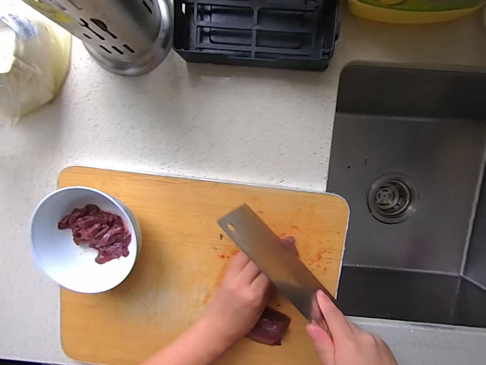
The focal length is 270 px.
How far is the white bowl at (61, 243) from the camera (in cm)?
34.1
